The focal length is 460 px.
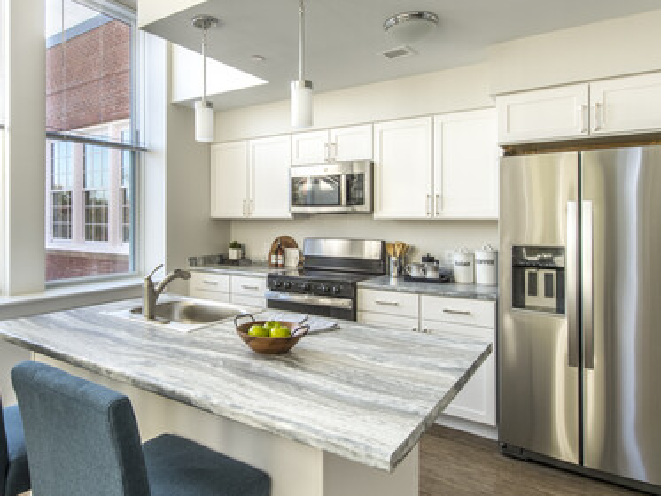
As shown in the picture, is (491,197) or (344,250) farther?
(344,250)

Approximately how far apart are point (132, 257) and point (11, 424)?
2633 millimetres

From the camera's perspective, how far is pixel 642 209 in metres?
2.57

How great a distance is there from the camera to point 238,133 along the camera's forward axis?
4337mm

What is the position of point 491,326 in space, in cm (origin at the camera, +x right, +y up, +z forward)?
(96, -47, 306)

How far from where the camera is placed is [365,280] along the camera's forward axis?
3518mm

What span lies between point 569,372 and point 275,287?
6.71 ft

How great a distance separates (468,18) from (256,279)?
2.52 meters

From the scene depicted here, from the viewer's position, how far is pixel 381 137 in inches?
147

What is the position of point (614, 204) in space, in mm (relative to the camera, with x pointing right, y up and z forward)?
(1448, 245, 2622)

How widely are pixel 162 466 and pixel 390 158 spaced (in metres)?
2.90

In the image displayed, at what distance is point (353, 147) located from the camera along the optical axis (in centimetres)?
386

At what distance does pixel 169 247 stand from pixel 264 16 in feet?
7.97

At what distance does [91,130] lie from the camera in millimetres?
3519

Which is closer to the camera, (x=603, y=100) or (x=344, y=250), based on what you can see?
(x=603, y=100)

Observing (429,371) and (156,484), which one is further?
(429,371)

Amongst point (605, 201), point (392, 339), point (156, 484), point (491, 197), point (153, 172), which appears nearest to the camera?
point (156, 484)

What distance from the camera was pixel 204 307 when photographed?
2.43 m

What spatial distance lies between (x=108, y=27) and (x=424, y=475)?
13.3ft

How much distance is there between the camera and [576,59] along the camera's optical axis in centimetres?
275

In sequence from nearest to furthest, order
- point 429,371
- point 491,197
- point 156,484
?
point 156,484 < point 429,371 < point 491,197

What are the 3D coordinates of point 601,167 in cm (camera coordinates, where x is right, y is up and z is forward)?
(140, 44, 263)

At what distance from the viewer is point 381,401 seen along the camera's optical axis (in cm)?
127
